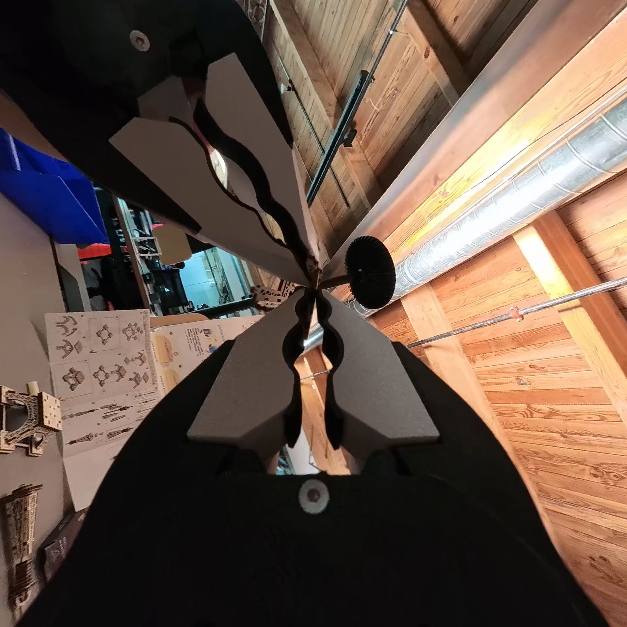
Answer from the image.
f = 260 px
- How far back from the lens is the point at (454, 225)?
- 1.73 metres
- Answer this for the image: the point at (400, 11) closer to the camera than the point at (612, 45)? Write 1 for yes and 0 for no.
- 0
- Is the point at (616, 208) more distant from the camera than 0.7 metres? Write 1 for yes and 0 for no.
- 1
- the point at (54, 32) further from lens than the point at (615, 608)
Write 1 for yes and 0 for no.
- 0
- Estimate the distance from the camera to the point at (336, 70).
- 3.34 metres
